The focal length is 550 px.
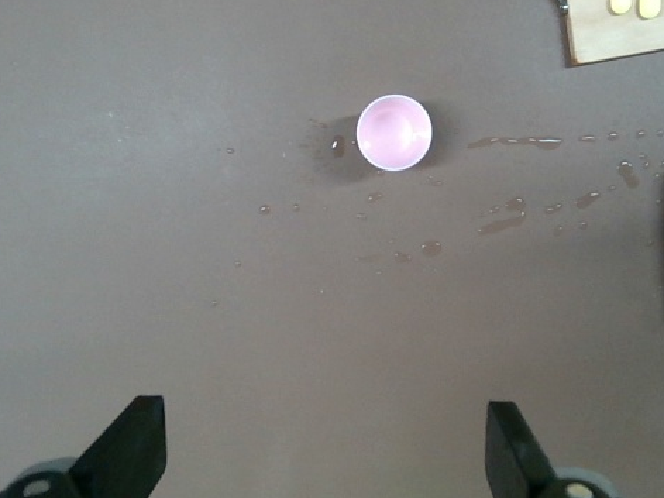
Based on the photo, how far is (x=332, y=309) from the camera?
678 millimetres

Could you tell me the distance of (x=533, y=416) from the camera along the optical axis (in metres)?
0.692

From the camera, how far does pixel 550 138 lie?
0.623m

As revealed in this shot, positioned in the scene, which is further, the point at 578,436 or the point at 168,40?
the point at 578,436

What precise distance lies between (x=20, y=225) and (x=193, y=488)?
399 millimetres

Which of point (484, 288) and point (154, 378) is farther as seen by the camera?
point (154, 378)

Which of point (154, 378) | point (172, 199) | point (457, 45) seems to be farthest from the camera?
point (154, 378)

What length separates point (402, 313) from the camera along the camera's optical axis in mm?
675

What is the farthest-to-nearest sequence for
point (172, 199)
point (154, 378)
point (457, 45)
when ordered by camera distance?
point (154, 378) → point (172, 199) → point (457, 45)

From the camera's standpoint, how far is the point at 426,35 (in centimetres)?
60.8

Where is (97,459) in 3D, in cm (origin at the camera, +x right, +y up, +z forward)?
(-5.0, -4.5, 12.1)

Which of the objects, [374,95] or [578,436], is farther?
[578,436]

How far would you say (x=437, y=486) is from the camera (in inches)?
28.26

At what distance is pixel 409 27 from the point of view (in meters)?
0.607

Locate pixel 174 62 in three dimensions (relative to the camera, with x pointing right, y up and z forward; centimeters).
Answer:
(-18.1, 21.5, 62.9)

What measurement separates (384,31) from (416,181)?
17.5cm

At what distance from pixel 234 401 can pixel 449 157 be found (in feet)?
1.328

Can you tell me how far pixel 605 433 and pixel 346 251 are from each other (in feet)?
1.345

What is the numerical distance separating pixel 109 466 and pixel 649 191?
2.206ft

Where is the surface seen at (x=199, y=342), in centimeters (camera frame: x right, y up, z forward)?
(-16.4, -11.5, 69.6)

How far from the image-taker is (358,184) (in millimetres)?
646

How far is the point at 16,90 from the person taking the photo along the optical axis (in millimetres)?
645

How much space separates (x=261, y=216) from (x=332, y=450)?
0.315 m
